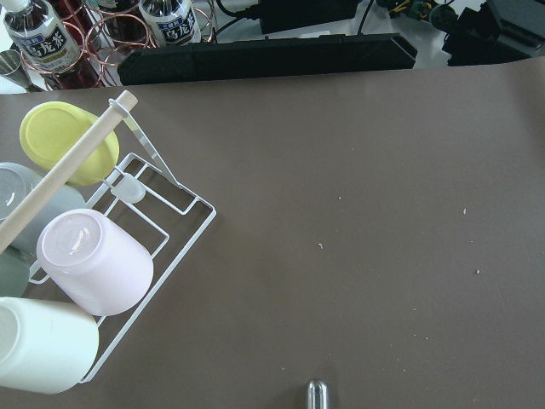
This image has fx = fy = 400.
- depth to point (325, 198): 47.8 centimetres
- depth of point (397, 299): 43.8 centimetres
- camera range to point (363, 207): 47.3 centimetres
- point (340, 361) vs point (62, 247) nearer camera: Point (62, 247)
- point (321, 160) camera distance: 49.4 centimetres
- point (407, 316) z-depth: 43.2 centimetres
